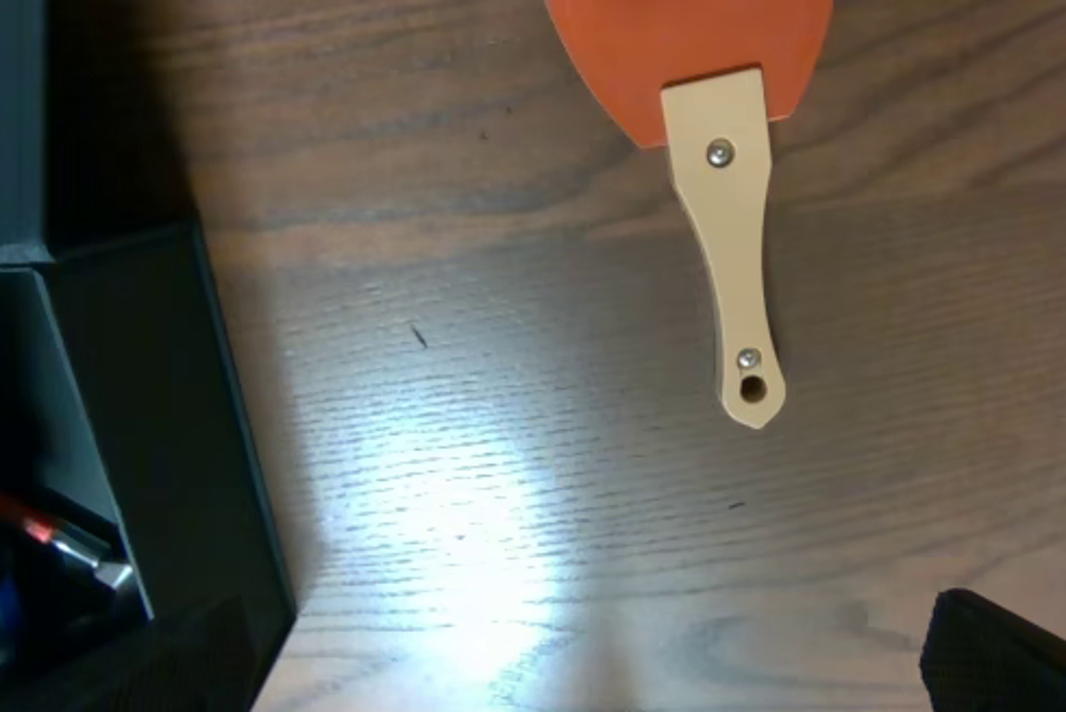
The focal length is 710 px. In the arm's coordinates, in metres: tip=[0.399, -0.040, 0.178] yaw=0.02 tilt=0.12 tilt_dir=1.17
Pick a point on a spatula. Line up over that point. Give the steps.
Spatula: pixel (692, 66)
Spot straight below the gripper: (563, 323)
Gap right in the image: about 0.042 m
Gap up in the image: about 0.090 m
Image right, in the arm's axes = (cos(yaw), sin(yaw)) = (cos(0.02), sin(0.02)) = (1.000, 0.020)
Image up, in the arm's axes = (-sin(yaw), cos(yaw)) = (-0.020, 1.000)
Move = gap right * image right + gap up * image up = 0.042 * (1.000, 0.020) + 0.090 * (-0.020, 1.000) = (0.040, 0.091) m
New position = tip + move = (0.399, -0.040) + (0.040, 0.091) = (0.439, 0.051) m
Length of the move = sqrt(0.040^2 + 0.091^2) = 0.099 m
Already lined up (within 0.02 m)? 0.099 >= 0.02, so no
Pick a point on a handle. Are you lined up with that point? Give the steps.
Handle: pixel (712, 107)
Spot straight below the gripper: (563, 323)
Gap right in the image: about 0.050 m
Gap up in the image: about 0.077 m
Image right, in the arm's axes = (cos(yaw), sin(yaw)) = (cos(0.02), sin(0.02)) = (1.000, 0.020)
Image up, in the arm's axes = (-sin(yaw), cos(yaw)) = (-0.020, 1.000)
Move = gap right * image right + gap up * image up = 0.050 * (1.000, 0.020) + 0.077 * (-0.020, 1.000) = (0.048, 0.078) m
New position = tip + move = (0.399, -0.040) + (0.048, 0.078) = (0.447, 0.038) m
Length of the move = sqrt(0.048^2 + 0.078^2) = 0.092 m
Lined up (within 0.02 m)? 0.092 >= 0.02, so no
